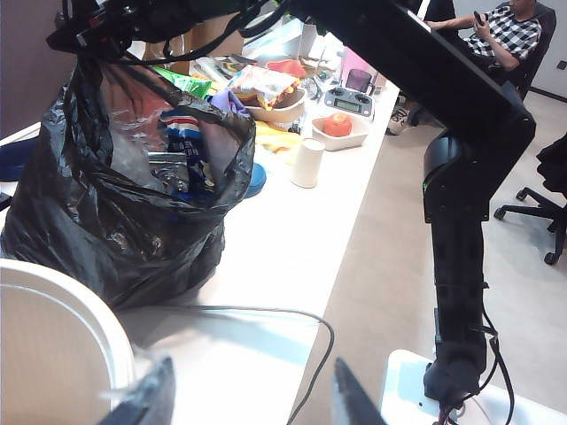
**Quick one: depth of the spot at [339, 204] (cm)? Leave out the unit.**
93.1

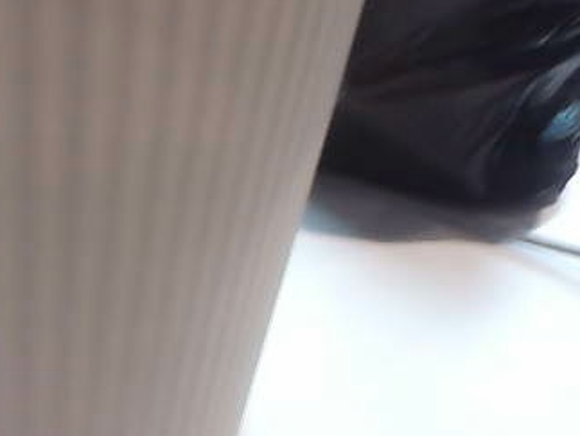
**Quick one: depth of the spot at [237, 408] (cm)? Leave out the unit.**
32.1

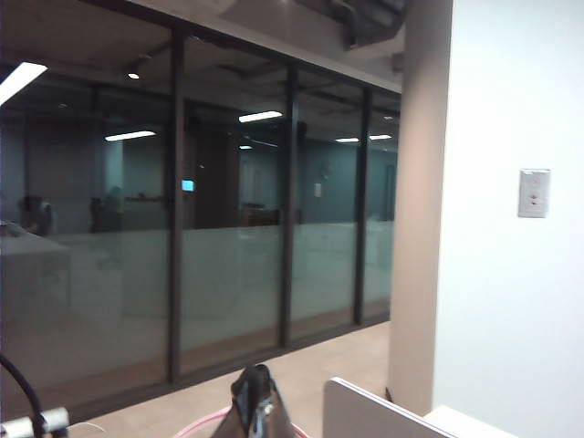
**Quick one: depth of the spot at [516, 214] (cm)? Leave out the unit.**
188.7

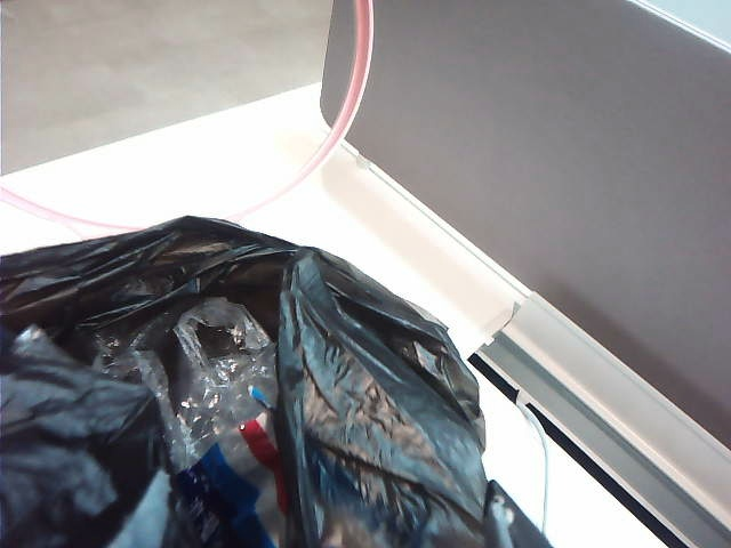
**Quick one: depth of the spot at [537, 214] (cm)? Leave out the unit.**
58.8

